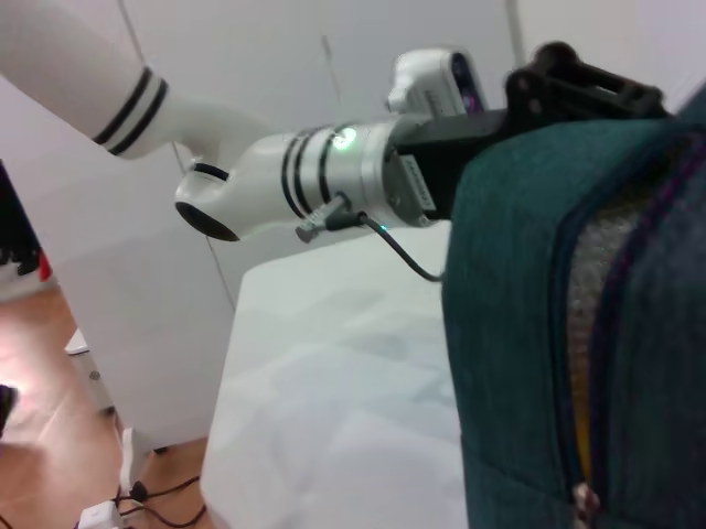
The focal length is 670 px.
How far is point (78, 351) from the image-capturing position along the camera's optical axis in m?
2.068

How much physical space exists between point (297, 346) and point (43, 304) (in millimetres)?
3141

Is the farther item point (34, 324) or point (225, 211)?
point (34, 324)

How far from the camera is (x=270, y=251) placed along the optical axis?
5.078 ft

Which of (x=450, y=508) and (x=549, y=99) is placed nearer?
(x=549, y=99)

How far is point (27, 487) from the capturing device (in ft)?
6.193

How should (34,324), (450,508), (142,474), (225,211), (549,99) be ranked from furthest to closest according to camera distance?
(34,324), (142,474), (225,211), (450,508), (549,99)

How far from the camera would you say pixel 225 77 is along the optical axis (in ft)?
4.571

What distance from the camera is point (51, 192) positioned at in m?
1.474

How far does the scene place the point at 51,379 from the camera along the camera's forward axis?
8.146 feet

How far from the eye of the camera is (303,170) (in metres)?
0.367

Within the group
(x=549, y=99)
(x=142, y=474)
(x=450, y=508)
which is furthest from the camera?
(x=142, y=474)

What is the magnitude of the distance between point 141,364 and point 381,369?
137.7 cm

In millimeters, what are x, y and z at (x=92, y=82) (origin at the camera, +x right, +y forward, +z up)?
(-155, 389, 107)

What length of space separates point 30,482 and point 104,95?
1.847 metres

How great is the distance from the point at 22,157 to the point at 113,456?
918 mm

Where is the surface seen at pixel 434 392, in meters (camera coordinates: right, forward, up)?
(0.045, 0.411, -0.078)

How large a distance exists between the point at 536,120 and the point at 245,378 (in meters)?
0.299

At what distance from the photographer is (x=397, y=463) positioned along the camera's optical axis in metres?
0.357

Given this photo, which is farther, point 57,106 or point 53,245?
point 53,245

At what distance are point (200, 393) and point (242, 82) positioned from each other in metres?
0.808

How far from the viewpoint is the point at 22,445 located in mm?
2103

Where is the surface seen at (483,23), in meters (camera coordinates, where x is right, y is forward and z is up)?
(0.247, 1.348, 0.487)
